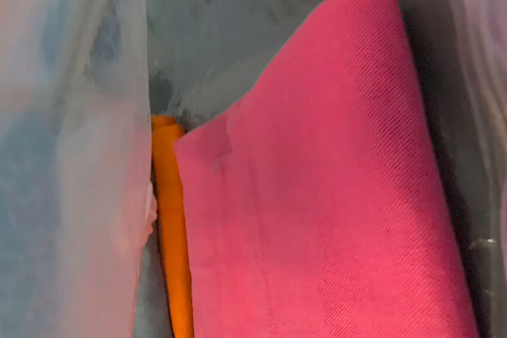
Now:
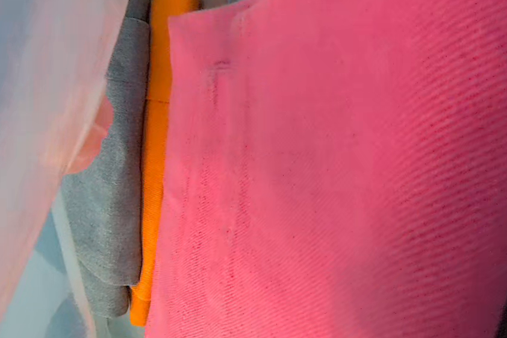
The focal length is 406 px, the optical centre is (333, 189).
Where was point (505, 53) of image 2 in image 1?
[339, 107]
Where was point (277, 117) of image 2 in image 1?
[257, 176]
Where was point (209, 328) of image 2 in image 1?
[243, 328]
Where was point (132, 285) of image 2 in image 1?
out of view
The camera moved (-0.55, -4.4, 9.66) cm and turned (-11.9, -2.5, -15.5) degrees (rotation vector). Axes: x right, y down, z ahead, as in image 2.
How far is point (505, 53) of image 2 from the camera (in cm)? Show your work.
In image 1: (339, 107)
Lens distortion: small, but non-square pixels can throw off triangulation
Estimated depth ≈ 6.8 cm
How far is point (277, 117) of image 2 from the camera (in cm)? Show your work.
In image 1: (257, 176)
Lens distortion: small
With the camera's turn undone = (257, 176) rotated by (11.9, 2.5, 15.5) degrees = (291, 73)
Disparity in y = 73 - 117 = -44 px
Pixels from centre = 73 - 189 = -116 px
Depth = (focal length · move down - pixels from centre · move ahead) / disparity = (406 · (-4.4) - (-116) · 9.66) / (-44) = (-1786.4 - (-1120.56)) / (-44) = -665.84 / (-44) = 15.1 cm
